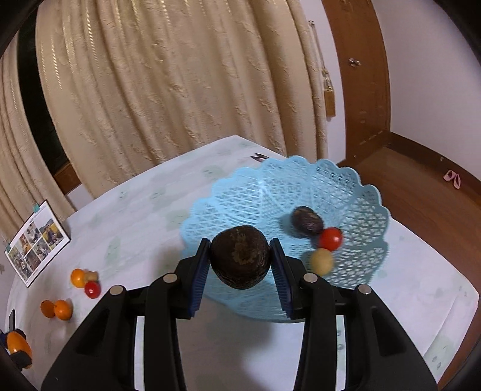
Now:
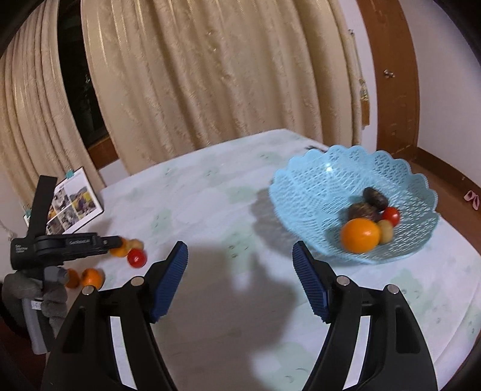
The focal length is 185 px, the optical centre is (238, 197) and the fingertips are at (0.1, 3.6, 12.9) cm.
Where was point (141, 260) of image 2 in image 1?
[95, 292]
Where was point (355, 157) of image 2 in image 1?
[293, 169]
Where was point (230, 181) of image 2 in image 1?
[172, 204]
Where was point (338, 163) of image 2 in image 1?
[273, 179]
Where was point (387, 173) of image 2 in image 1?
[333, 184]
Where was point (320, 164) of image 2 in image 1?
[251, 182]
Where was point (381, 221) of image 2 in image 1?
[316, 249]
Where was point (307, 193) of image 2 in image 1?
[235, 219]
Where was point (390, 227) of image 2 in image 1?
[327, 256]
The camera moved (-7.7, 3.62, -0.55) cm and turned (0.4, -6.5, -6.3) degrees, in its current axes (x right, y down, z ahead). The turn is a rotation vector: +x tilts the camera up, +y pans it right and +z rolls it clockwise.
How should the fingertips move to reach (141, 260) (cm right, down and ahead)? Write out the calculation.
Same point in image 1: (95, 292)
Lens distortion: too large to triangulate
Estimated depth ≈ 22.4 cm
Right of the camera ≈ -13.6 cm
Down from the camera ≈ 8.9 cm
Offset = (right, down, depth) − fingertips = (-13.6, 8.9, 22.4) − (0.1, 3.6, 12.9) = (-13.7, 5.3, 9.5) cm
Between the fingers? no
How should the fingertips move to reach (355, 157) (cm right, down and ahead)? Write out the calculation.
Same point in image 1: (293, 169)
Lens distortion: too large to triangulate
Estimated depth ≈ 25.0 cm
Right of the camera ≈ 18.8 cm
Down from the camera ≈ -6.3 cm
Offset = (right, down, depth) − fingertips = (18.8, -6.3, 25.0) − (0.1, 3.6, 12.9) = (18.7, -9.9, 12.1) cm
Between the fingers? no
